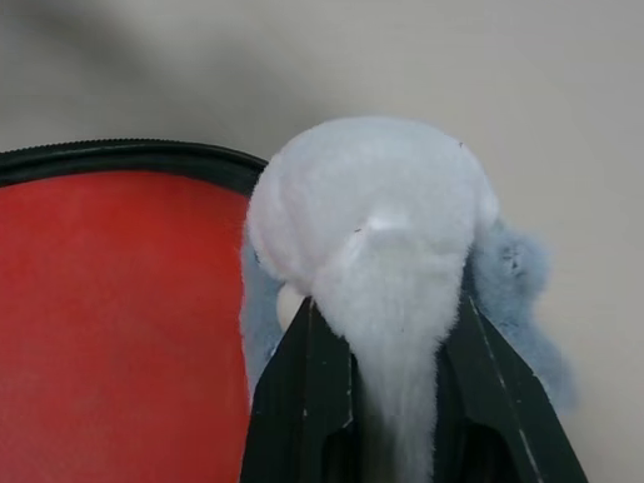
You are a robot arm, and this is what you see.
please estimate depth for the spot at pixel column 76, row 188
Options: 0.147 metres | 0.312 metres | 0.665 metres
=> 0.147 metres
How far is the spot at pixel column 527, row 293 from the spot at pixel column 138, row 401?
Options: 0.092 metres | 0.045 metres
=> 0.092 metres
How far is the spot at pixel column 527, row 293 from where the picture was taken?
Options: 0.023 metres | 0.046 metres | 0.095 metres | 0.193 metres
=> 0.095 metres
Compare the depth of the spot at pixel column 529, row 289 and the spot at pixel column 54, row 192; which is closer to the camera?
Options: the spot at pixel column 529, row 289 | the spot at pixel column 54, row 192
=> the spot at pixel column 529, row 289
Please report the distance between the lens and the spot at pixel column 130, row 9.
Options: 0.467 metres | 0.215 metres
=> 0.215 metres
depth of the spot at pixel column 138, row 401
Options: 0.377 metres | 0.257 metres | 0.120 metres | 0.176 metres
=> 0.120 metres
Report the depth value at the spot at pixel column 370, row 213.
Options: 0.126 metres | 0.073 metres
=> 0.073 metres
